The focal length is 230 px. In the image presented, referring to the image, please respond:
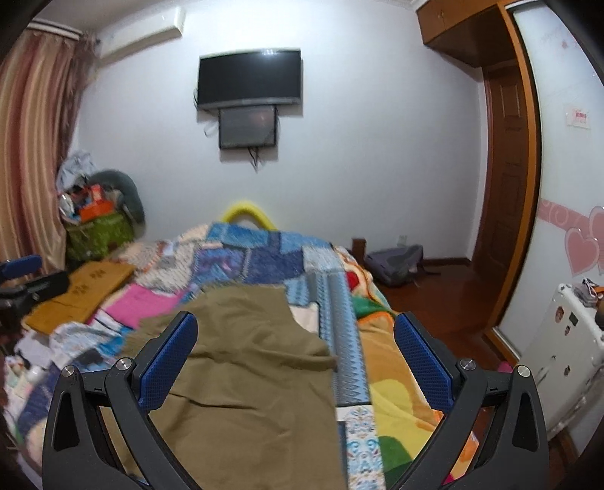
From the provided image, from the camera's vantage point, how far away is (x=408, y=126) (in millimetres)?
1465

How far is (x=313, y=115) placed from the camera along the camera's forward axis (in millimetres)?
1427

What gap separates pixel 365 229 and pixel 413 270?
48.7 cm

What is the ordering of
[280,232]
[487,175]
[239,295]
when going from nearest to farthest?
[239,295] → [280,232] → [487,175]

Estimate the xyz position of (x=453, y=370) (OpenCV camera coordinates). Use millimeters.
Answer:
(60, 46, 64)

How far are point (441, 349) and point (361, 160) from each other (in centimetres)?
169.0

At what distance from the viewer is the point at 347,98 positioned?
4.535 feet

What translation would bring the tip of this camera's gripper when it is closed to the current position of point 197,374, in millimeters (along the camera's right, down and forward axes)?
(-145, 148, 157)

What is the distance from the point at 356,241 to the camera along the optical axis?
1.116 metres

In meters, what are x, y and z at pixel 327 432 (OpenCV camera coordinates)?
(0.044, 0.253, 0.247)

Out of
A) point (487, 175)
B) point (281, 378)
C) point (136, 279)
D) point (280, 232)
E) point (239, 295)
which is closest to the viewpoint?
point (281, 378)

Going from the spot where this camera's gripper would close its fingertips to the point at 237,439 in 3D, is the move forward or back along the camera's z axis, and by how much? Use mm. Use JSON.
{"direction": "forward", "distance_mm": 74}

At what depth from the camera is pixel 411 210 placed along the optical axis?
5.673ft

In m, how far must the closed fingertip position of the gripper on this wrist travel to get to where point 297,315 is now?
0.404

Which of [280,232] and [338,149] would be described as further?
[338,149]

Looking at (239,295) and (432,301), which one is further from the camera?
(432,301)

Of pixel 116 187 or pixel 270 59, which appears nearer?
pixel 270 59

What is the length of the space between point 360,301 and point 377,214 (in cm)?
134.7

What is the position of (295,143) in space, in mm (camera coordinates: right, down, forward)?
(0, -739, 1497)

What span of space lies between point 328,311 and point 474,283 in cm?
184.1

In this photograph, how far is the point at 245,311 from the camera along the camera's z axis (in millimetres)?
452

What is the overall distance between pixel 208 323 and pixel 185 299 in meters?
0.199

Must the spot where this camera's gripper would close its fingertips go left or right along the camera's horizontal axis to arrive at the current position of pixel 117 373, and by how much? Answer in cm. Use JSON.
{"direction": "left", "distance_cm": 6.5}

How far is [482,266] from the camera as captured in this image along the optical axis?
5.379ft

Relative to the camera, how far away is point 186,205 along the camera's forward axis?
160.8cm

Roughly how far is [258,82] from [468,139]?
183.3 centimetres

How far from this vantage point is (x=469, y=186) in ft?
5.438
